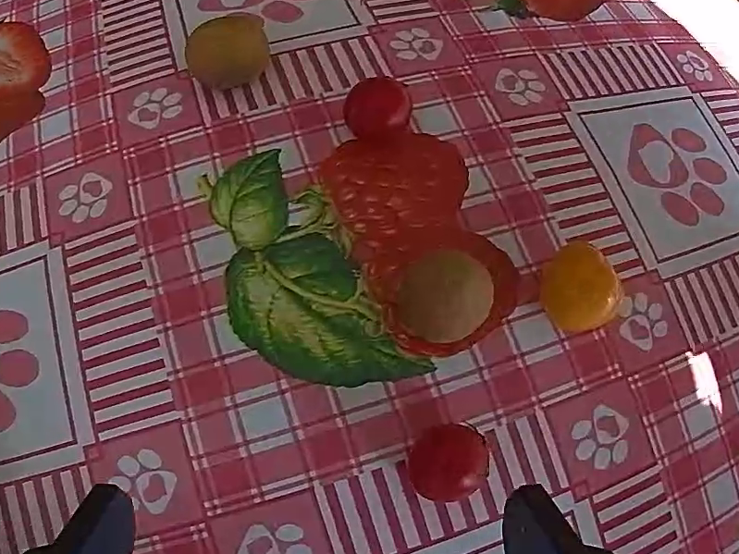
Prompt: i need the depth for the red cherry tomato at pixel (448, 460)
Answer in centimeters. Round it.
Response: 14 centimeters.

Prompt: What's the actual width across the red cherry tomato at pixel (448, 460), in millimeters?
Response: 21 millimeters.

